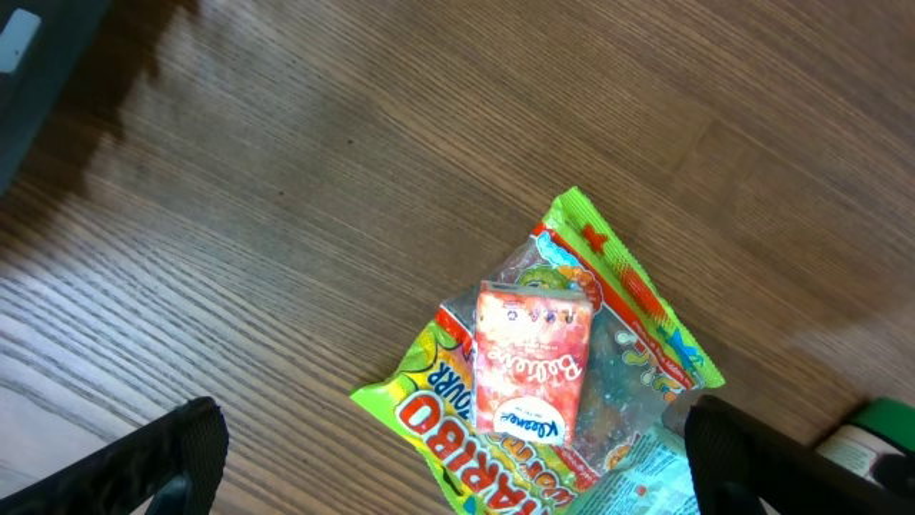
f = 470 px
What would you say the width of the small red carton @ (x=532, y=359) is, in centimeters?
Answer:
5.1 centimeters
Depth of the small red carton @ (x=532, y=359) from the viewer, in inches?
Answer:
8.4 inches
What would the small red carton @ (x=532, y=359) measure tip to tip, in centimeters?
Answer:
7.3 centimeters
